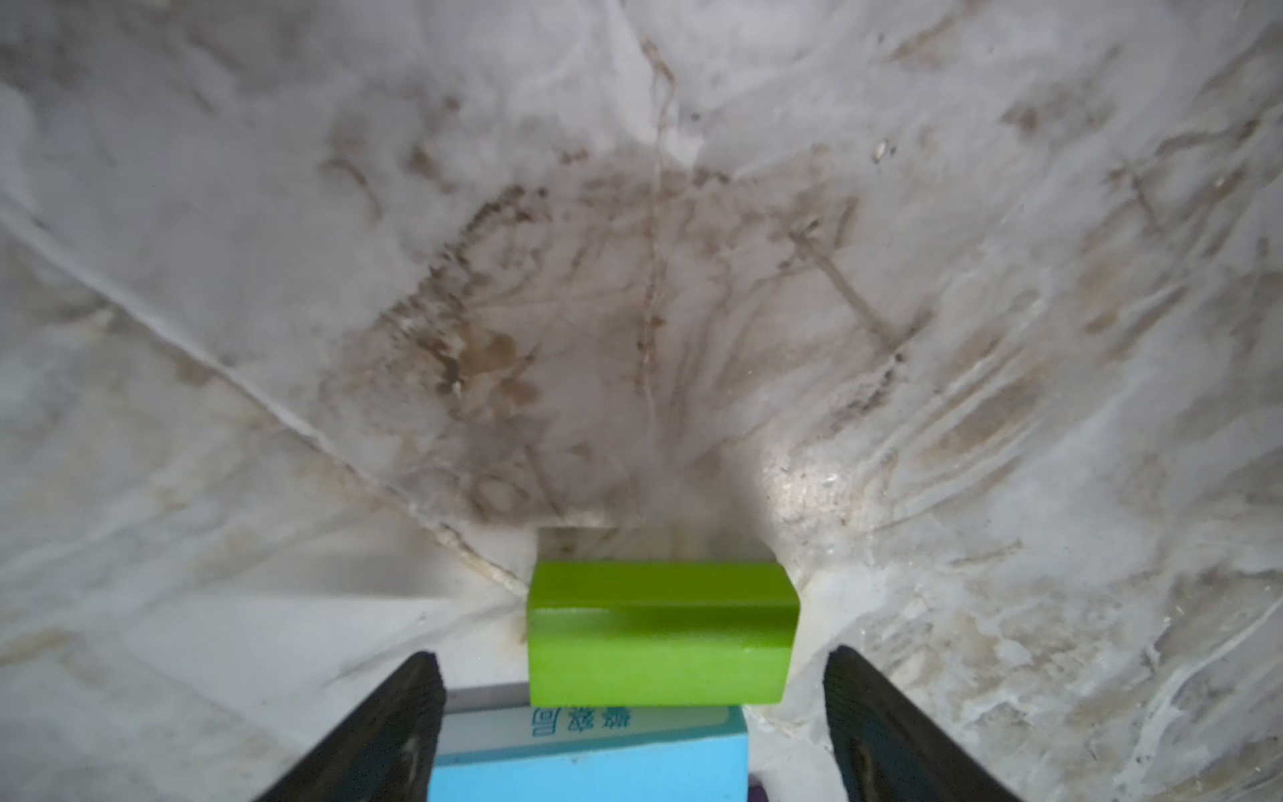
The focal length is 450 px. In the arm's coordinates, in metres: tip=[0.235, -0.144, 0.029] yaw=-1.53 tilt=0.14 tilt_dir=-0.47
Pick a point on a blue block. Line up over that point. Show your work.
Blue block: at (590, 764)
Spot straight below the gripper: (631, 650)
Offset right in the image ≈ -0.010 m
Offset up in the image ≈ -0.035 m
Image right, in the arm's axes = (cos(yaw), sin(yaw)) = (cos(-1.53), sin(-1.53)) = (0.041, -0.999)
Image up, in the arm's axes = (-sin(yaw), cos(yaw)) = (0.999, 0.041)
Move = offset right × image right + offset up × image up = -0.010 × (0.041, -0.999) + (-0.035) × (0.999, 0.041) = (-0.035, 0.009) m
New position = tip + move = (0.235, -0.144) + (-0.035, 0.009) = (0.200, -0.135) m
Length of the move = √((-0.035)² + 0.009²) = 0.036 m
Lined up already (within 0.02 m)? 0.036 ≥ 0.02, so no
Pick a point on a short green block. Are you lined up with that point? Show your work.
Short green block: at (660, 633)
Spot straight below the gripper: (631, 650)
Offset right in the image ≈ 0.006 m
Offset up in the image ≈ 0.004 m
Image right, in the arm's axes = (cos(yaw), sin(yaw)) = (cos(-1.53), sin(-1.53)) = (0.041, -0.999)
Image up, in the arm's axes = (-sin(yaw), cos(yaw)) = (0.999, 0.041)
Move = offset right × image right + offset up × image up = 0.006 × (0.041, -0.999) + 0.004 × (0.999, 0.041) = (0.004, -0.006) m
New position = tip + move = (0.235, -0.144) + (0.004, -0.006) = (0.239, -0.150) m
Length of the move = √(0.004² + (-0.006)²) = 0.007 m
Lined up (within 0.02 m)? 0.007 < 0.02, so yes
